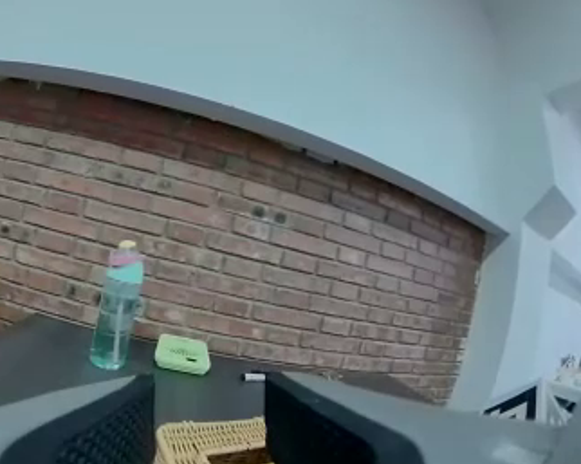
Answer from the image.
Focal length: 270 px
the depth at point 161,423 (mm)? A rough figure will do.

346

is the camera less than 2000 mm away from point 401,282
Reply YES or NO.

YES

depth from camera for point 6,349
Give it in mm. A rough figure will do.

315

